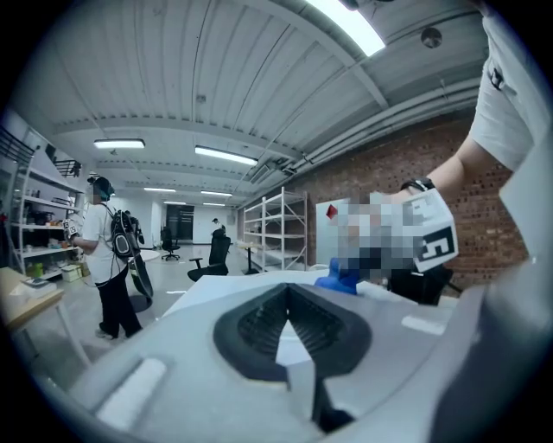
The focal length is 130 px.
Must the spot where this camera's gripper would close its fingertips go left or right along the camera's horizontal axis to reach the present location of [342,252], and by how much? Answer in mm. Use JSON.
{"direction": "right", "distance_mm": 88}

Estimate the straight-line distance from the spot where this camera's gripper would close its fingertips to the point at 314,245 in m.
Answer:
2.563

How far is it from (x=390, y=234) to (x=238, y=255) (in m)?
4.753

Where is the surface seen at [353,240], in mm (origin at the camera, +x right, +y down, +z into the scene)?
(107, 34, 180)

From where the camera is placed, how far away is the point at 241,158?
2.202 meters

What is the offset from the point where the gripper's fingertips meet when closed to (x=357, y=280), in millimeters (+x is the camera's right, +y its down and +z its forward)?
(123, 56, 89)

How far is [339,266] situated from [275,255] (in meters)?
2.442

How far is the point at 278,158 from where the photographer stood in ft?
9.513

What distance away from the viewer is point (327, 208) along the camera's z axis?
1589 millimetres

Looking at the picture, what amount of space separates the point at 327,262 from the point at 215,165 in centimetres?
342.8

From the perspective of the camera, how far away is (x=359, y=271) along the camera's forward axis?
193 millimetres

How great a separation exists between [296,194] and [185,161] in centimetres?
291.0

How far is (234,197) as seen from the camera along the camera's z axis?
4.784m

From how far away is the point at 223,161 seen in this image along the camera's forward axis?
2.928 metres

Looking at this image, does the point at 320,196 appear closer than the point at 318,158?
No

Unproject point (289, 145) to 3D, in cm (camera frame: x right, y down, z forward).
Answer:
(14.3, -146.2, 240.4)

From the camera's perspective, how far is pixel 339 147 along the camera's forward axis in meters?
1.802

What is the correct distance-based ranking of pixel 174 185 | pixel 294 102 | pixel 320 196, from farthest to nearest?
pixel 174 185, pixel 320 196, pixel 294 102

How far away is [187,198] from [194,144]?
10.149 ft

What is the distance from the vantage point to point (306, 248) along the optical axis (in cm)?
269.9

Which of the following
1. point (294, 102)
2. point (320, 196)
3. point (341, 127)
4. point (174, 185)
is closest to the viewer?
point (294, 102)

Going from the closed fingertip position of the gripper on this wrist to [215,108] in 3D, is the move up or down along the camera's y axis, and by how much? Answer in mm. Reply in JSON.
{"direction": "up", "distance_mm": 1606}

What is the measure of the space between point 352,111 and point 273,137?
1.376 metres

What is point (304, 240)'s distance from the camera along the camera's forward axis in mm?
2718

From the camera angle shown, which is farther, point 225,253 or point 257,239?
point 257,239

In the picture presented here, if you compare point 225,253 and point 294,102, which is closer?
point 294,102

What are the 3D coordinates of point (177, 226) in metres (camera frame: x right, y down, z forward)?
(-4.267, 0.308, 4.433)
